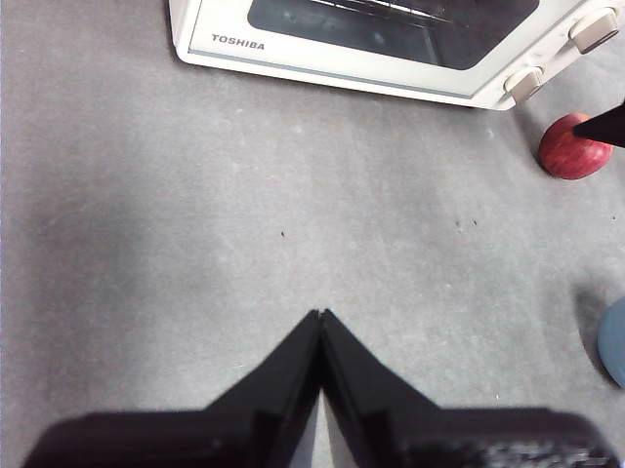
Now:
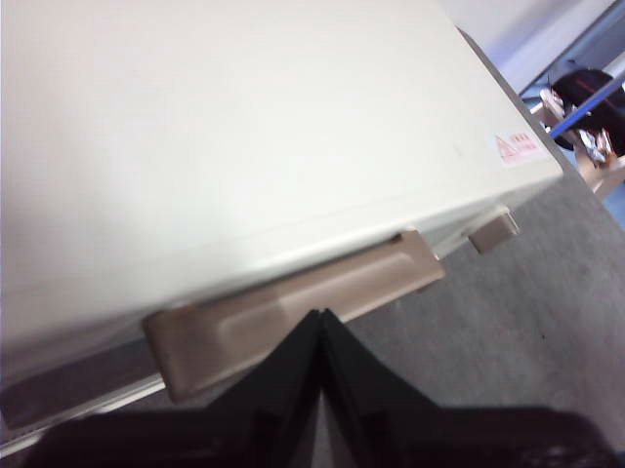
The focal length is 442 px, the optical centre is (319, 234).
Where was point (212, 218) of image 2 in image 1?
out of view
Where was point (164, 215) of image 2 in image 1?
out of view
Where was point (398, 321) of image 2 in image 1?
[493, 150]
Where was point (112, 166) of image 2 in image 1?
out of view
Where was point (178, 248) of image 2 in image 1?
out of view
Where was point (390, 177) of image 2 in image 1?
out of view
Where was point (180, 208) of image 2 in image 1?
out of view
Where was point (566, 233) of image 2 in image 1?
out of view
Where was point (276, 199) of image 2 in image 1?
out of view
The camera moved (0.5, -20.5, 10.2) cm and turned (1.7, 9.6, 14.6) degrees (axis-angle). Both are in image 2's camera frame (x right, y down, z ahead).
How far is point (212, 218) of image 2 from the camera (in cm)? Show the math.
In image 1: out of view, so can't triangulate
Depth by eye: about 15.6 cm
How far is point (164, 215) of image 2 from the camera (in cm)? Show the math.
In image 1: out of view, so can't triangulate
Depth by eye: about 14.8 cm
